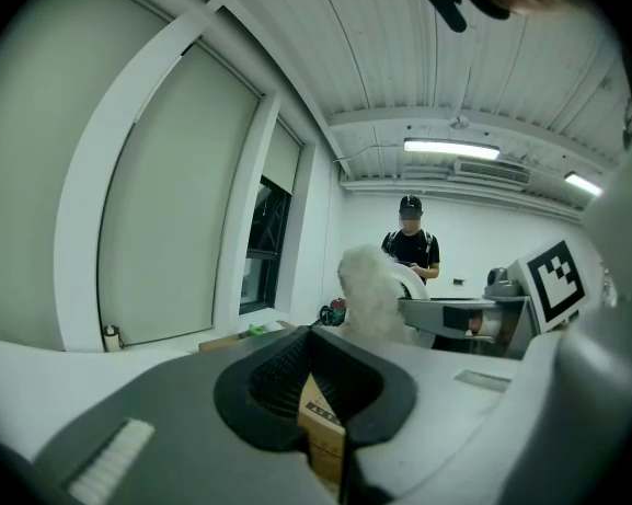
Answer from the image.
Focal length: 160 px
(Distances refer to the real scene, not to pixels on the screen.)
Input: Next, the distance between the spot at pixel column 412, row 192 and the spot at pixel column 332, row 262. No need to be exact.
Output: Looks like 2.1 metres.
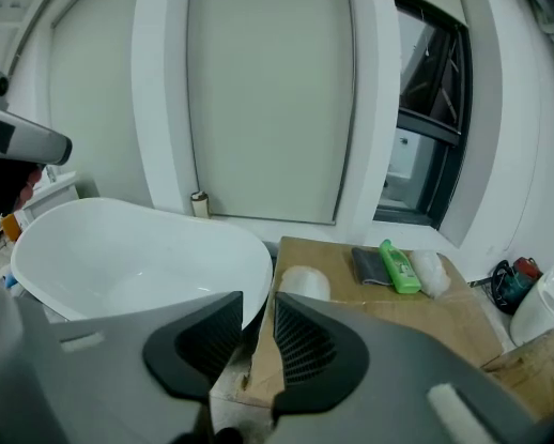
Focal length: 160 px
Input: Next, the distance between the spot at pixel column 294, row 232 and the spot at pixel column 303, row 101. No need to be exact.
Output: Looks like 0.6 metres.
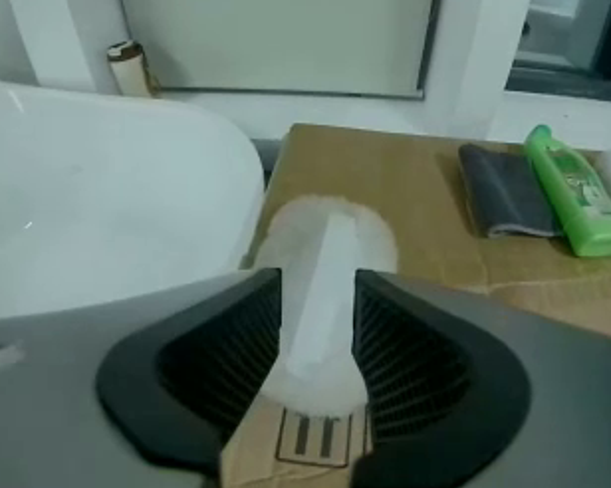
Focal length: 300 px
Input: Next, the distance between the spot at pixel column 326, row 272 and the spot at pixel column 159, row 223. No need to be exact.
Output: Looks like 0.5 metres.
